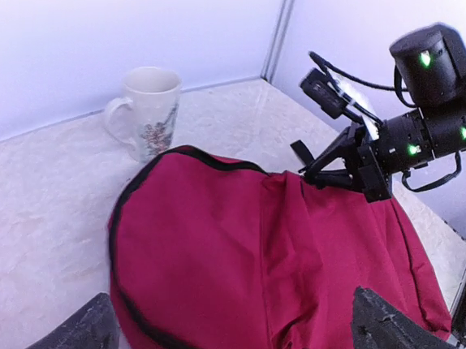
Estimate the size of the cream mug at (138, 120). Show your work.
Physical size ≈ 14.9 cm
Edges: (131, 156), (149, 66)
Apparent size = √((149 − 131)² + (156 − 66)²) = 92 px
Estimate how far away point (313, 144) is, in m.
0.606
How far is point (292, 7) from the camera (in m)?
0.721
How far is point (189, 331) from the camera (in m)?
0.228
